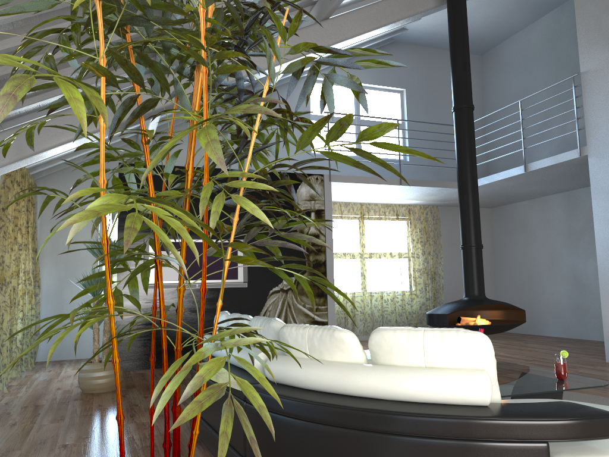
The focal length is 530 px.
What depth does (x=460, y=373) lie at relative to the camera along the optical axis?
6.13 feet

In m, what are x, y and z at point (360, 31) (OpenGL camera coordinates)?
(0.67, 2.38, -6.35)

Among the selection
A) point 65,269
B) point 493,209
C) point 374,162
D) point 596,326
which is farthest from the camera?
point 493,209

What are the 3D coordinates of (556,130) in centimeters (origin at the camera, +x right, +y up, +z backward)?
(445, 173, -932)

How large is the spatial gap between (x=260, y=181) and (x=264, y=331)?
153cm

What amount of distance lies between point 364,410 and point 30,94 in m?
4.67

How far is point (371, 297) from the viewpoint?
1424 cm

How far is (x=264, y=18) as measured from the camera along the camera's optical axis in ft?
4.70

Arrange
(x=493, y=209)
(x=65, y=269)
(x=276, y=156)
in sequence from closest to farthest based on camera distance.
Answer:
(x=276, y=156) < (x=65, y=269) < (x=493, y=209)

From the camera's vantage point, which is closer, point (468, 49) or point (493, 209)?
point (468, 49)

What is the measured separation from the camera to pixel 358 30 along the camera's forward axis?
20.8 ft

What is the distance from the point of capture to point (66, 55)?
4.99ft

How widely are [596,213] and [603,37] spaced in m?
2.11

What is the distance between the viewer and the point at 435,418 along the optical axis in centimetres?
180

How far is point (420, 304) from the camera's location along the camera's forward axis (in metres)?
15.8

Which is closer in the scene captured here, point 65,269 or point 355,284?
point 65,269

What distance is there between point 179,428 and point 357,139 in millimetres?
879

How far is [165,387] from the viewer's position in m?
1.31

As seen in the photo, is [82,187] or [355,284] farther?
[355,284]

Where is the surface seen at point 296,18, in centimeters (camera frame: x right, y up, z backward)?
(-2, 43, -109)

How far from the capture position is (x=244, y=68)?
1.10 m

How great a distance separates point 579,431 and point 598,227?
5346 mm

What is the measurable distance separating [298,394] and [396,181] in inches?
249
